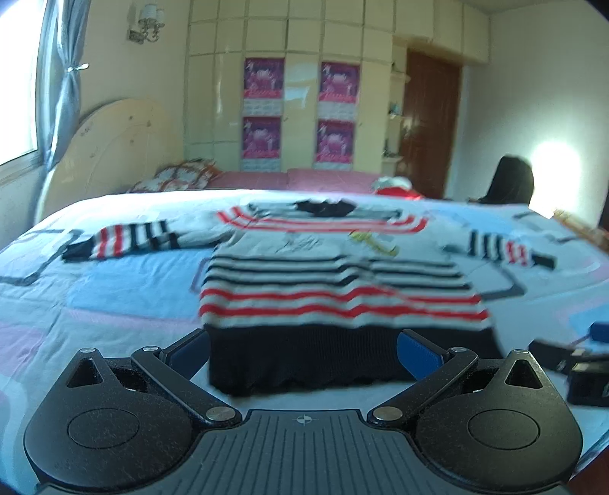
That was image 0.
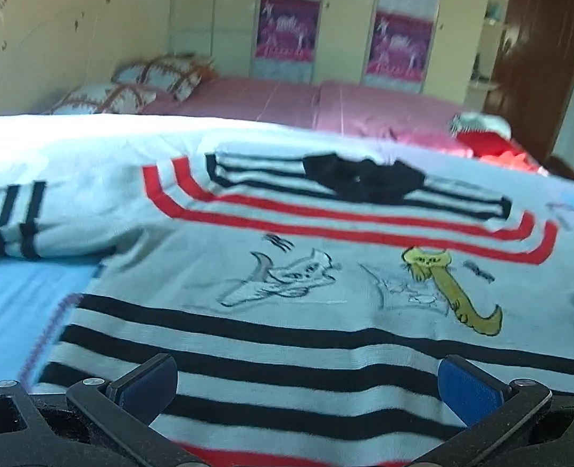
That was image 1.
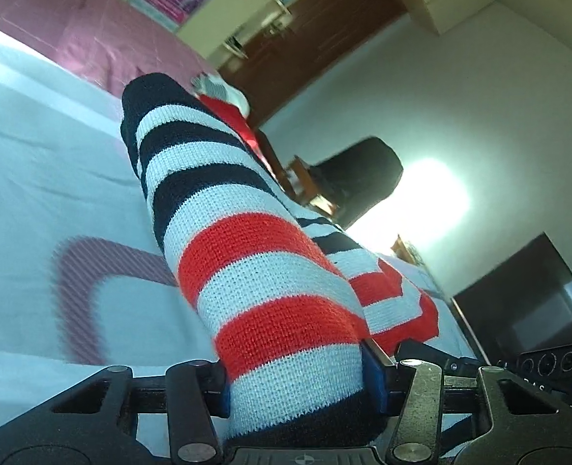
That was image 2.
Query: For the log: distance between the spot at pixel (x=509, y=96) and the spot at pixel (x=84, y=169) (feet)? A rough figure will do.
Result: Roughly 10 ft
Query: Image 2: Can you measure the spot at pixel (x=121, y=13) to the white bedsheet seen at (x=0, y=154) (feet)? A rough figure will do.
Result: Roughly 5 ft
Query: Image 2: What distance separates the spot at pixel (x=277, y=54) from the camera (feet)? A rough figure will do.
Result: Roughly 10 ft
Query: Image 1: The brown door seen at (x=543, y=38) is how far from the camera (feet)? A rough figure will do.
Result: Roughly 8 ft
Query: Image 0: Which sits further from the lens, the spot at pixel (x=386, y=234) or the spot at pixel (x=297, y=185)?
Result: The spot at pixel (x=297, y=185)
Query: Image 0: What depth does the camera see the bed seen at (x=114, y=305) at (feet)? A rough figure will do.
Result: Roughly 1 ft
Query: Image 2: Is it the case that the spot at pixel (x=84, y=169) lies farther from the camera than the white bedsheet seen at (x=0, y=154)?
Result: Yes
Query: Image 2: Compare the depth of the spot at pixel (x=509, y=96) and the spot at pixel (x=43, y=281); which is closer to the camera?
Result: The spot at pixel (x=43, y=281)
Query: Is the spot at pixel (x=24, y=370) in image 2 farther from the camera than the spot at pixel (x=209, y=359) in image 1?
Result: No
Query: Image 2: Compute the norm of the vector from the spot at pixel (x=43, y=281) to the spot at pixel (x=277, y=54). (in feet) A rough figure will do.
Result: Roughly 11 ft
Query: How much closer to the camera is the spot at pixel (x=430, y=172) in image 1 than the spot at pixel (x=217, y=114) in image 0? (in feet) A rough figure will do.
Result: 6 ft
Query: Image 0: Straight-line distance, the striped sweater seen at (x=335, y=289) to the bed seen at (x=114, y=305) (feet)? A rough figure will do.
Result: Roughly 1 ft
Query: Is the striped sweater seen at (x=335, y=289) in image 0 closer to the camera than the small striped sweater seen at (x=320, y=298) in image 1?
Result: No
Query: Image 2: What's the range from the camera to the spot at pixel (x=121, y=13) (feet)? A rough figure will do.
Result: Roughly 4 ft
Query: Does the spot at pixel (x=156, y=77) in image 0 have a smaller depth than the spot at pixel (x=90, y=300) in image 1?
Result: No
